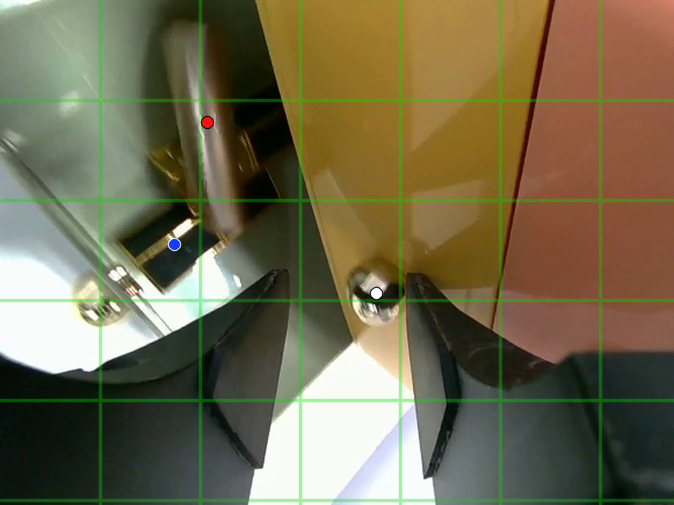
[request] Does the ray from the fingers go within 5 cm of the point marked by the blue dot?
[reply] no
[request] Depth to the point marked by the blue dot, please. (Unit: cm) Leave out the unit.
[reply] 20.2
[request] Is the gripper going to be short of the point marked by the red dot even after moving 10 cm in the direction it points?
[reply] no
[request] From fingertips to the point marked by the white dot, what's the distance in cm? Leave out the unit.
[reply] 1.1
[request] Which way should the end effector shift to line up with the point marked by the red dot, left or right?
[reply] left
